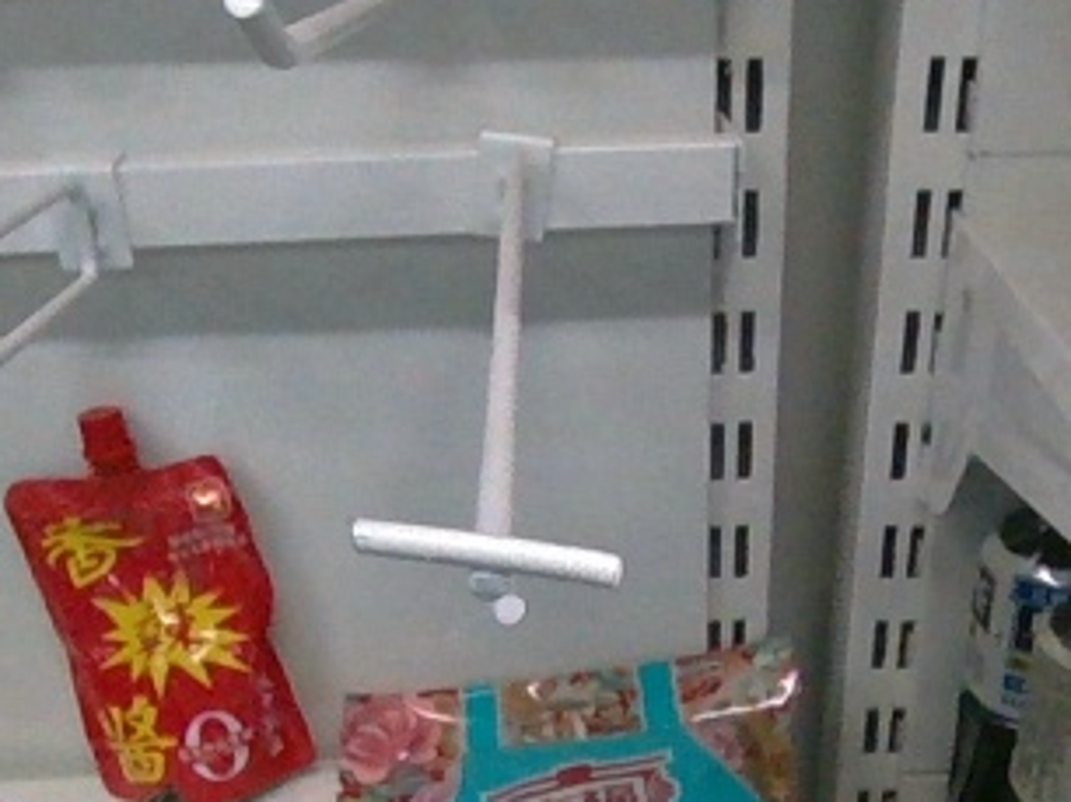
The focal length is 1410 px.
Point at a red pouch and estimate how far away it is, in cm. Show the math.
Location: (141, 555)
Edge pixels: (64, 641), (268, 568)
Apparent size = sqrt((268 - 64)^2 + (641 - 568)^2) = 217 px
Actual size ≈ 9.0 cm
Depth = focal length * actual size / apparent size = 1410 * 9.0 / 217 = 58.5 cm
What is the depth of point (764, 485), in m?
0.617
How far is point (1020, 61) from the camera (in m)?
0.521
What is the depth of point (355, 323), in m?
0.542
